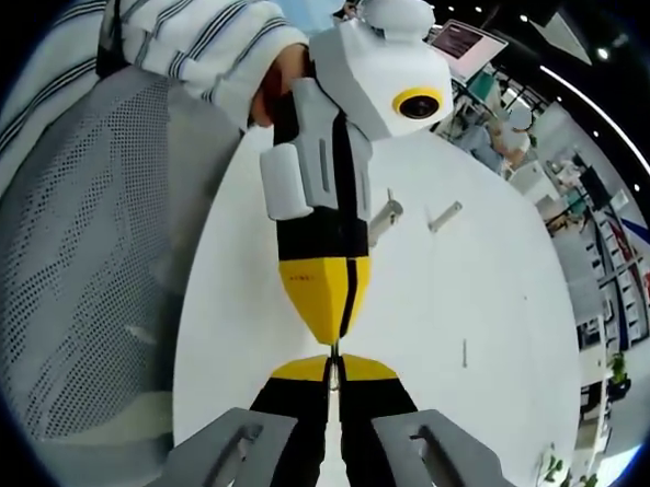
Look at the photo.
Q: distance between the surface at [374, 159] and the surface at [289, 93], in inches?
Approximately 12.0 in
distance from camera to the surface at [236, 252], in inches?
Approximately 8.4 in
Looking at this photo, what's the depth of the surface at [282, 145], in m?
Approximately 0.092 m
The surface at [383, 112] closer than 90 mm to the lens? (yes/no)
No
